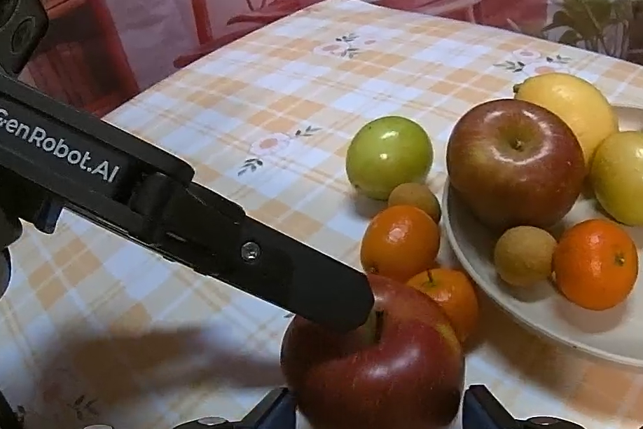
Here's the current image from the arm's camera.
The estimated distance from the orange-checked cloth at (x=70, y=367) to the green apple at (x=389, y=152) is 8 in.
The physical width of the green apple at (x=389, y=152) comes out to 2 in.
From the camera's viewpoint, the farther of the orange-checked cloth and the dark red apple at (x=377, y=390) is the orange-checked cloth.
